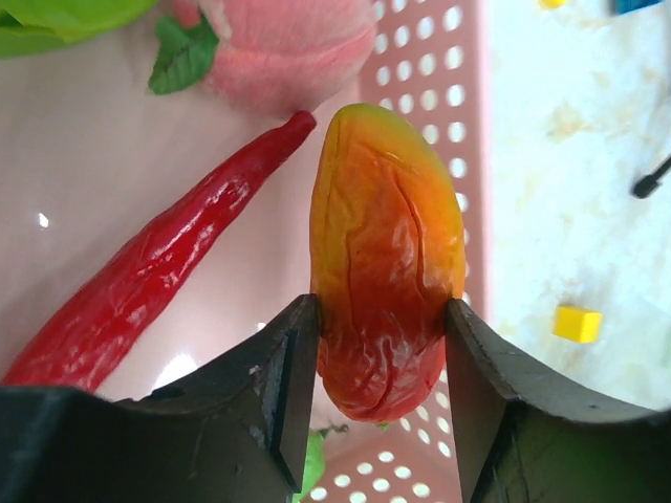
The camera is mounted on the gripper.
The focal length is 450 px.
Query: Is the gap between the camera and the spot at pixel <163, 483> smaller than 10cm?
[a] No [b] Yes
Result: b
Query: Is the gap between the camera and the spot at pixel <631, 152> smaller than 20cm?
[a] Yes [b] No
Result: b
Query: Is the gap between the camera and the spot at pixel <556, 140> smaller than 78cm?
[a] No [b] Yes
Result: b
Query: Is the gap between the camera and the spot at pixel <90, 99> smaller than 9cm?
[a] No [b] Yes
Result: a
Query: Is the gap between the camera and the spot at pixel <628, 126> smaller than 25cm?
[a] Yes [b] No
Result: b
